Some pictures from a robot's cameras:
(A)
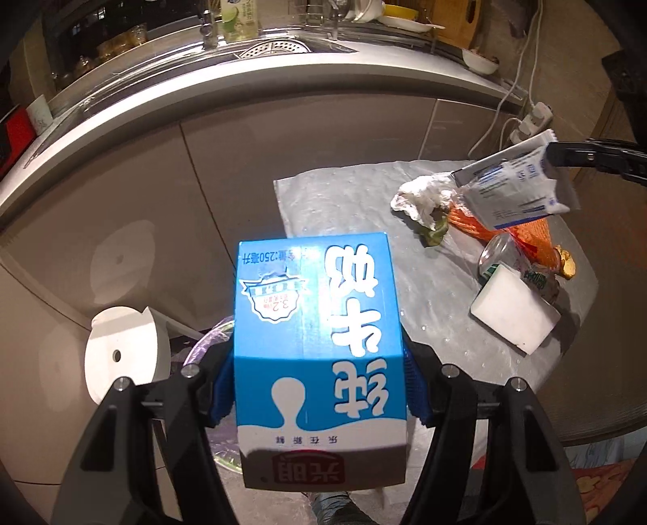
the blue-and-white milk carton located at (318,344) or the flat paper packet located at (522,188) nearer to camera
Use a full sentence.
Checking the blue-and-white milk carton located at (318,344) against the flat paper packet located at (522,188), the one with less depth is the blue-and-white milk carton.
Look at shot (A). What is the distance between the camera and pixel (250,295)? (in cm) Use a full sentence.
The z-distance from the camera to pixel (250,295) is 9.3 cm.
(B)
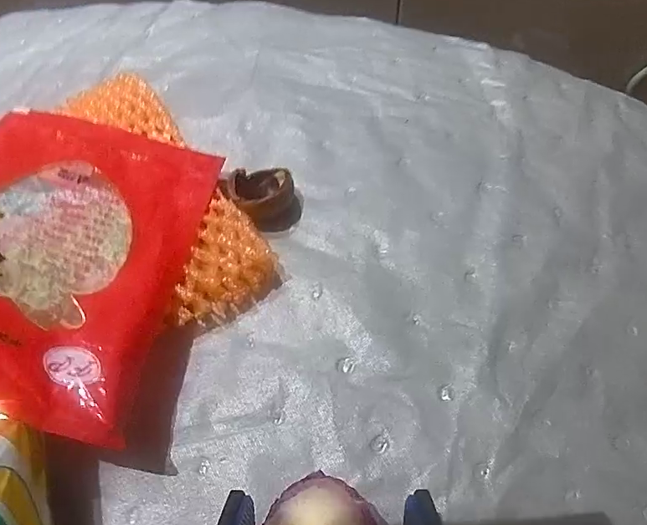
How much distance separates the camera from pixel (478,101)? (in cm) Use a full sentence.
The estimated depth of pixel (478,101) from the camera is 23.0 cm.
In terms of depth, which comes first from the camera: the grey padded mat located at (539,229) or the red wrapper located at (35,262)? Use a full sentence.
Comparing how far the grey padded mat located at (539,229) and the red wrapper located at (35,262) are from the camera, the nearer is the red wrapper.
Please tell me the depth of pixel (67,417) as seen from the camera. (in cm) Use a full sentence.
The z-distance from the camera to pixel (67,417) is 12.0 cm.
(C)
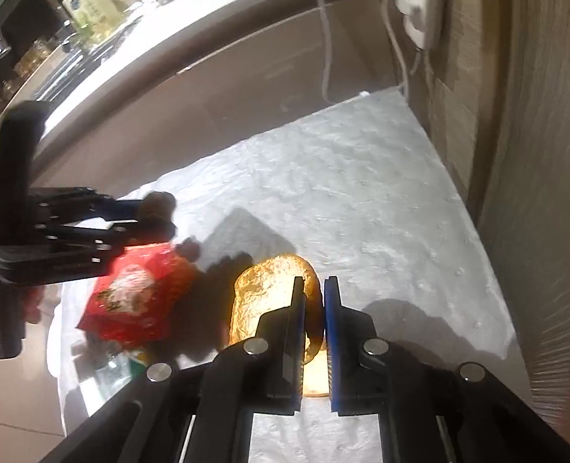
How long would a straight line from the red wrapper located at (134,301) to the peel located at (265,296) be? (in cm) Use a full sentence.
The Euclidean distance from the red wrapper located at (134,301) to the peel located at (265,296) measures 21.1 cm.
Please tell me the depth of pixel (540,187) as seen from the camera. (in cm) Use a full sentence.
Along the camera's viewing axis, pixel (540,187) is 19.3 cm out.
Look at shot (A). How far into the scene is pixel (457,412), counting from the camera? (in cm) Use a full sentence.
From where the picture was taken, pixel (457,412) is about 5.5 cm away.
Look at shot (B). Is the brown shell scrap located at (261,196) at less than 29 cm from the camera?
yep
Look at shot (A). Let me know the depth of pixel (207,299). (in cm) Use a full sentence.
The camera's distance to pixel (207,299) comes out to 67.4 cm.
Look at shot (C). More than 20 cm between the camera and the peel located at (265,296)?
nope
